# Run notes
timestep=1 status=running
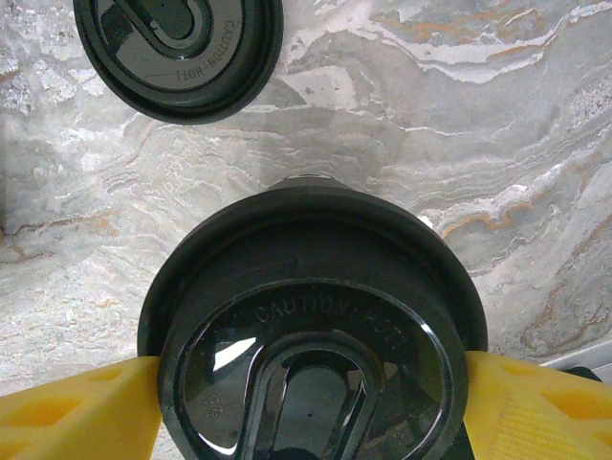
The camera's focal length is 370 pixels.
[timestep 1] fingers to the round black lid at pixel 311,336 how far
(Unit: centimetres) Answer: approximately 2.3 cm
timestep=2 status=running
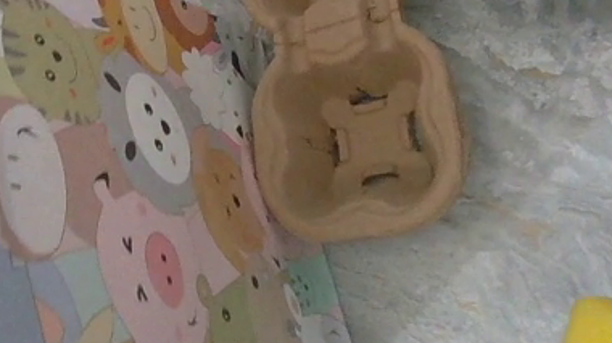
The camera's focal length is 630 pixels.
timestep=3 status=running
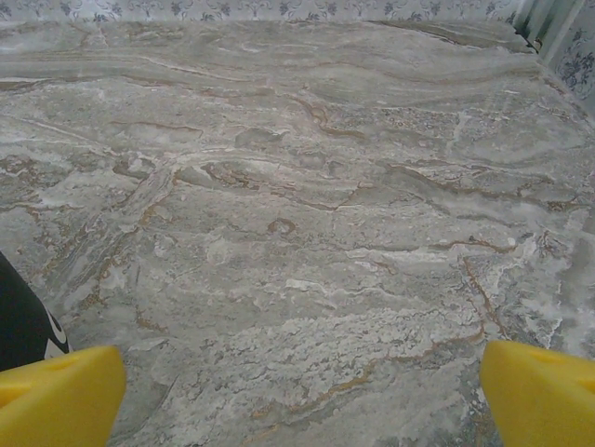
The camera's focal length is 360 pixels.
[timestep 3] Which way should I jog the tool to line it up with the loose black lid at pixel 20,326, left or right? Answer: left
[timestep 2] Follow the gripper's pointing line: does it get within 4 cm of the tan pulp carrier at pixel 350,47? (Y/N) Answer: N
